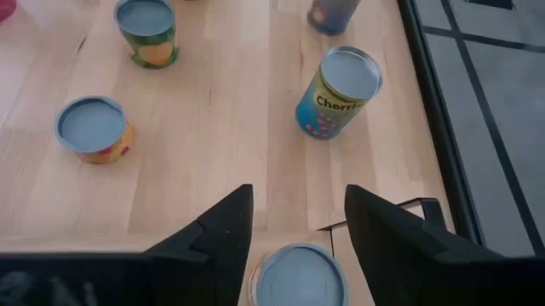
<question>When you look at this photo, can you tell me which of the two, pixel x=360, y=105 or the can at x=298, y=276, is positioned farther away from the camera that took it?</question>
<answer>pixel x=360, y=105</answer>
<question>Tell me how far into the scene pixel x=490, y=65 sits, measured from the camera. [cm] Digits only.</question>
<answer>182.8</answer>
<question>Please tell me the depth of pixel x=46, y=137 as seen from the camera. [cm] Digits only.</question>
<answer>29.0</answer>
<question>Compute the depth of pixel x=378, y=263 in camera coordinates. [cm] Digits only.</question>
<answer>7.8</answer>
